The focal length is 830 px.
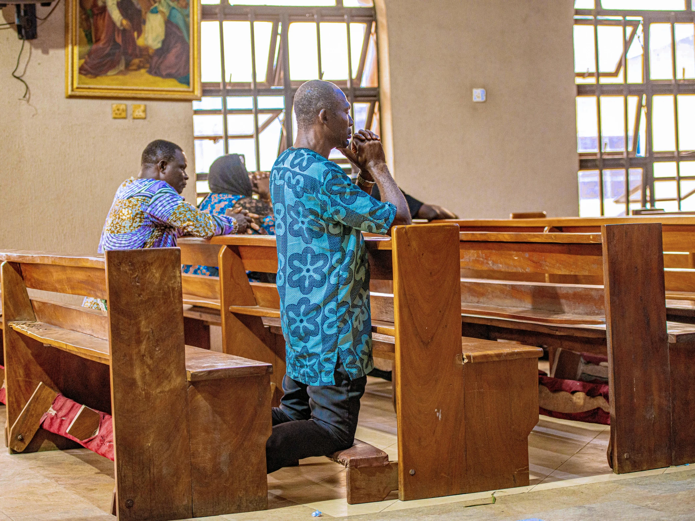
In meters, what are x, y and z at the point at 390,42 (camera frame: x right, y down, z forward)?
(0.42, -2.13, 8.13)

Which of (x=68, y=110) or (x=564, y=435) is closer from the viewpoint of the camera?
(x=564, y=435)

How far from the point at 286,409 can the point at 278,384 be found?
2.97ft

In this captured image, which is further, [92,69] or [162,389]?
[92,69]

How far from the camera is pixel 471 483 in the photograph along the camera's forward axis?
9.18 ft

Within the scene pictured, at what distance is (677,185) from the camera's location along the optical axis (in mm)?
9405

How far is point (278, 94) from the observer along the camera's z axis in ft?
26.8

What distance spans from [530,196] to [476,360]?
20.0 feet

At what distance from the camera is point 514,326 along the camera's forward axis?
11.6 feet

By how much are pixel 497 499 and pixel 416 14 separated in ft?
20.8

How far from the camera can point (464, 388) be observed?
9.16 ft

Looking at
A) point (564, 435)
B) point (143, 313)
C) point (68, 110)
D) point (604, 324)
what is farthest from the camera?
point (68, 110)

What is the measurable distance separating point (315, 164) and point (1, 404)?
307 cm

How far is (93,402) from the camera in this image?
378cm

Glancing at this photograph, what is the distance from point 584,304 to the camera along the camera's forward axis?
3.39m

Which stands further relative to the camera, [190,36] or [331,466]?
[190,36]

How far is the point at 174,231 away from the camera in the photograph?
12.8 feet

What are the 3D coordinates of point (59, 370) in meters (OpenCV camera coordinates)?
(-1.31, 0.50, 3.75)

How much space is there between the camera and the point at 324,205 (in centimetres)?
270

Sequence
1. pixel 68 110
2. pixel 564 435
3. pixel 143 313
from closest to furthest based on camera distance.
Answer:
pixel 143 313, pixel 564 435, pixel 68 110

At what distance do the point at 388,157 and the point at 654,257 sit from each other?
5.36 m

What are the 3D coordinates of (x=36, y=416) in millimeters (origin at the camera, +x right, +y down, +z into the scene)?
(-1359, 680, 3597)

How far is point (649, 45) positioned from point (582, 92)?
1002mm
